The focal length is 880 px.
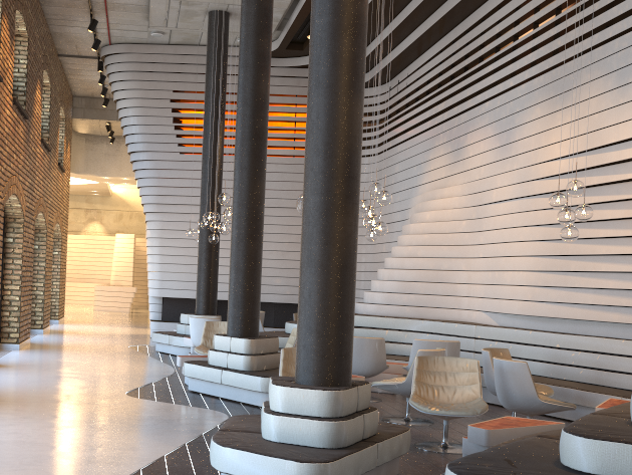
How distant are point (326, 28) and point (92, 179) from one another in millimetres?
27028

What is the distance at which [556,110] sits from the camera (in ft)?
34.1

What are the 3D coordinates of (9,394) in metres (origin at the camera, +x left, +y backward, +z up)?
(3.35, -9.34, -1.71)

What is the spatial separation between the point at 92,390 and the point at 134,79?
9.79 m

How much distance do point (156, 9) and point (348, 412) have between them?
11488 mm

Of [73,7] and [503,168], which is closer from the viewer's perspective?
[503,168]

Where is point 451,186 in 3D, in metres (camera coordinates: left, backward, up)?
(-2.02, -13.56, 0.76)

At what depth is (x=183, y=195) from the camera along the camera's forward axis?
1853cm

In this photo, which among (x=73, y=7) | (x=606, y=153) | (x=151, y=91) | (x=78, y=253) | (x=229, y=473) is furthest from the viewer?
(x=78, y=253)

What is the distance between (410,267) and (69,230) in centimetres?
2751

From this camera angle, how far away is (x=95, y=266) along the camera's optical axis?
3600 centimetres

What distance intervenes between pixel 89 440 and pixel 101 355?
737 cm

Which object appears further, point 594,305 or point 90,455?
point 594,305

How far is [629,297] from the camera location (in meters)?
9.59

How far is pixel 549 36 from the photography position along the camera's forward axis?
10695 millimetres

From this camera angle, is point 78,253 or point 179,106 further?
point 78,253

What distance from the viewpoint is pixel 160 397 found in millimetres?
9829

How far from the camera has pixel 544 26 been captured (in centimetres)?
1091

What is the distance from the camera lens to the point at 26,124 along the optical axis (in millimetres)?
14412

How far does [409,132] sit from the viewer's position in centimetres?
1580

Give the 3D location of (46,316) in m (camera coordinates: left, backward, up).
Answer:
(5.91, -18.93, -1.73)

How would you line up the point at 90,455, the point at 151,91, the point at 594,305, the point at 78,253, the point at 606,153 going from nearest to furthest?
1. the point at 90,455
2. the point at 606,153
3. the point at 594,305
4. the point at 151,91
5. the point at 78,253

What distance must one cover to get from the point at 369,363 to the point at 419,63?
23.8 ft
